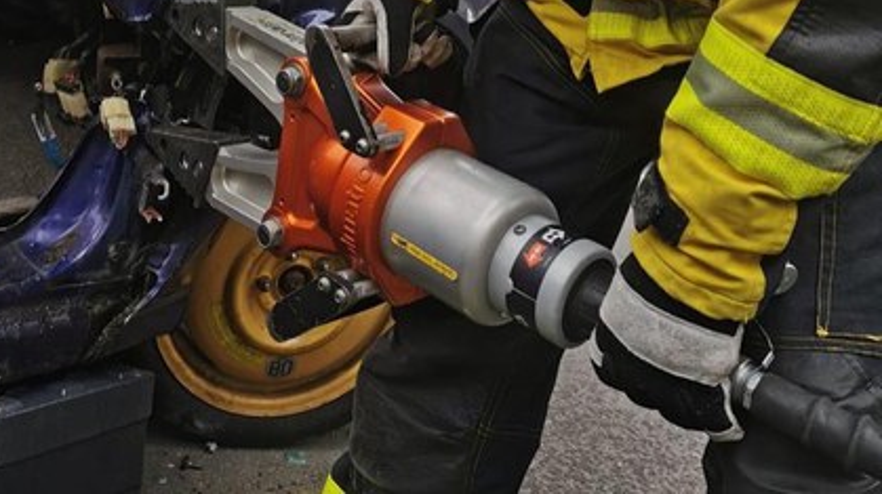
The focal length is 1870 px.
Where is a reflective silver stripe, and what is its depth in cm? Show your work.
Pixel: (771, 120)
Endpoints: (689, 74), (855, 167)
Size in pixels = sqrt((855 - 689)^2 + (167 - 74)^2) = 190 px
True size: about 17.9 cm
Distance from the camera = focal length * true size / size in pixels = 1870 * 17.9 / 190 = 176.2 cm
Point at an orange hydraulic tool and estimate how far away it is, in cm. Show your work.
Pixel: (390, 196)
Endpoints: (217, 36), (588, 331)
Size in pixels = sqrt((588 - 217)^2 + (331 - 36)^2) = 474 px
True size: about 52.7 cm
Distance from the camera = focal length * true size / size in pixels = 1870 * 52.7 / 474 = 207.9 cm
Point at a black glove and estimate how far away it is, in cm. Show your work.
Pixel: (668, 354)
Endpoints: (609, 289), (742, 436)
Size in pixels = sqrt((742 - 609)^2 + (436 - 289)^2) = 198 px
True size: about 19.4 cm
Distance from the camera = focal length * true size / size in pixels = 1870 * 19.4 / 198 = 183.2 cm
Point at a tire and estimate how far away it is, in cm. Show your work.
Pixel: (247, 358)
Endpoints: (188, 265), (318, 434)
Size in pixels = sqrt((318 - 188)^2 + (434 - 265)^2) = 213 px
True size: about 33.5 cm
Distance from the camera = focal length * true size / size in pixels = 1870 * 33.5 / 213 = 294.1 cm
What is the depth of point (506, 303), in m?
1.97
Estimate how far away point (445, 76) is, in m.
2.44
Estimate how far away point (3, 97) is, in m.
3.38
